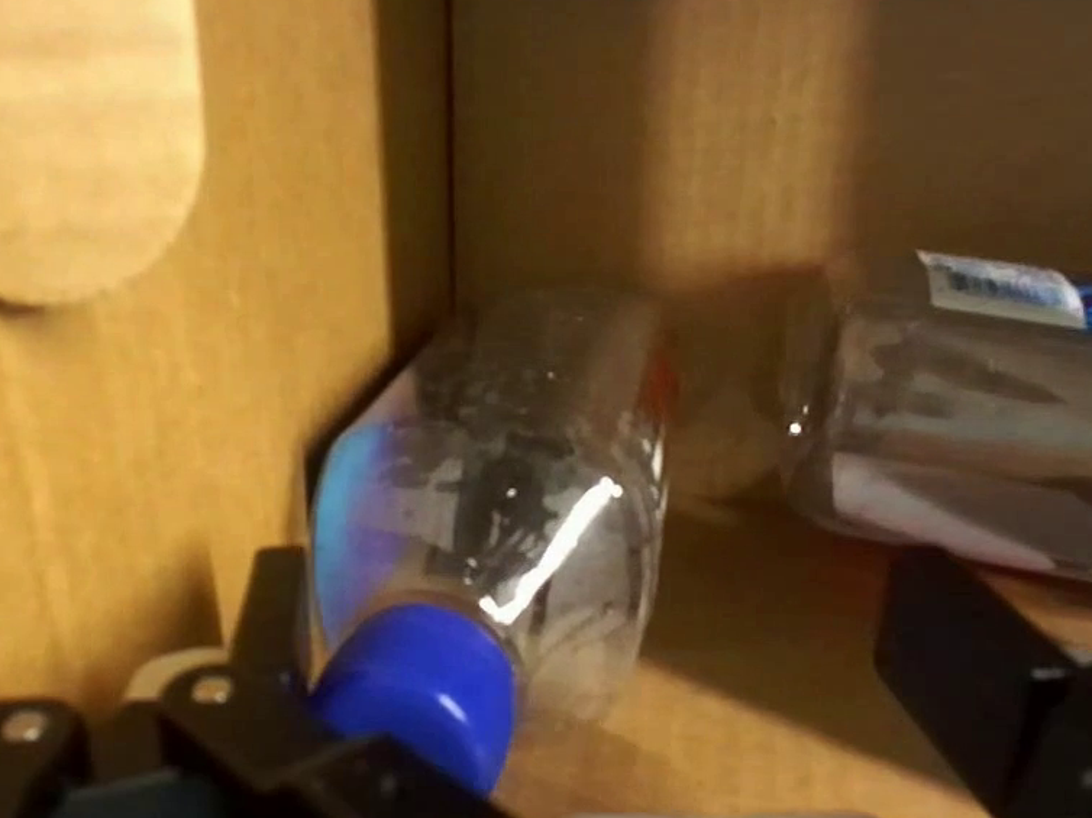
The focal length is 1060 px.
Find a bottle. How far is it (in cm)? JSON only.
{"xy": [1052, 420], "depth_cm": 23.6}
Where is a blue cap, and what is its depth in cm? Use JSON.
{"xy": [414, 684], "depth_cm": 14.2}
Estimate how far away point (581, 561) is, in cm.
19.2
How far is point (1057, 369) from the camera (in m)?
0.231
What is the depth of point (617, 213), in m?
0.284
